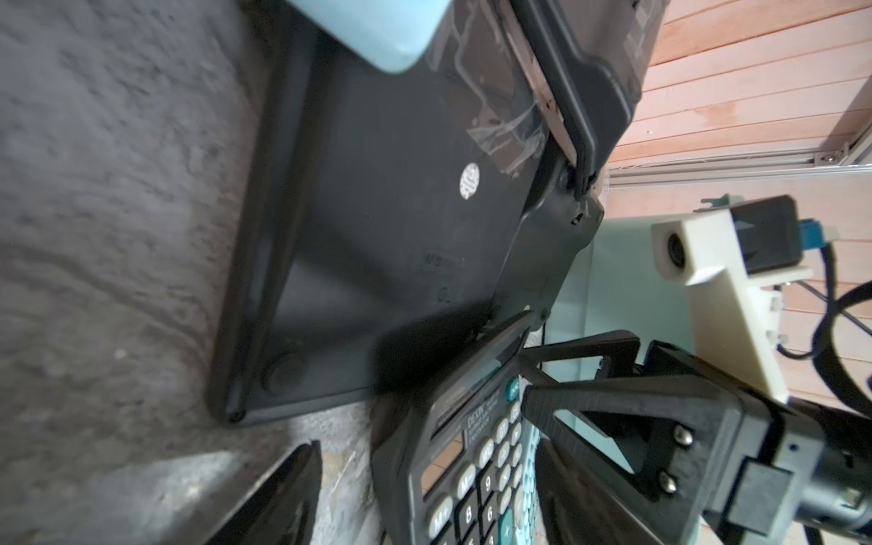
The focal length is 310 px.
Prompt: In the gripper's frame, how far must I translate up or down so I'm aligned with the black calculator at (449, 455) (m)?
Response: 0.029 down

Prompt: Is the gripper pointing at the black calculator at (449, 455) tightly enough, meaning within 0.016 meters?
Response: no

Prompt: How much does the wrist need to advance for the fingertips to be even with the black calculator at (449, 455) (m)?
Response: 0.019

